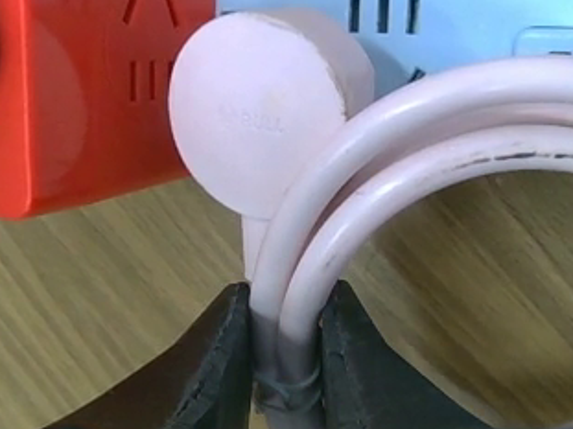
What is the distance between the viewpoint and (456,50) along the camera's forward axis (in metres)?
0.14

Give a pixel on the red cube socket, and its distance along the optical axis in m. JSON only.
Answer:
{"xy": [0, 34], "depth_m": 0.116}

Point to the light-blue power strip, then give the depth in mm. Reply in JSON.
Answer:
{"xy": [551, 34], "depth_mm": 133}

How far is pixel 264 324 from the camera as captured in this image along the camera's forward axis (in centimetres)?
12.8

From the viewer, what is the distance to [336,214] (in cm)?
11.9

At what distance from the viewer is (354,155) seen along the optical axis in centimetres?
11.4

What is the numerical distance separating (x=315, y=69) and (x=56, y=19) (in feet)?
0.14

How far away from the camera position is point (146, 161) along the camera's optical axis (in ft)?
0.48

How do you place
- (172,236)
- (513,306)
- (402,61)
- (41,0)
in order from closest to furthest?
(41,0) < (402,61) < (513,306) < (172,236)

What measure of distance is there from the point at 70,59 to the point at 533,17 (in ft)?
0.28

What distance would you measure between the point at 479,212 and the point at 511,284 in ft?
0.06

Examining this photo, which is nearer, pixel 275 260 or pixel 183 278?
pixel 275 260

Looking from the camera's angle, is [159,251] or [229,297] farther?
[159,251]

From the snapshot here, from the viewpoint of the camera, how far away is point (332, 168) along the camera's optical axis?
11.5cm

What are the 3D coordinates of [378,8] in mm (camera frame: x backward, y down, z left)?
(-147, -42, -19)

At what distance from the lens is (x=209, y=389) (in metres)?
0.09

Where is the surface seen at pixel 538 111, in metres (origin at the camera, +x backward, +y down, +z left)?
(-0.112, -0.016, -0.039)

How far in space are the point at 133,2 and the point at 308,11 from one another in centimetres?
3.4

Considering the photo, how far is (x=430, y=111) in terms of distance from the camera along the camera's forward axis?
110mm
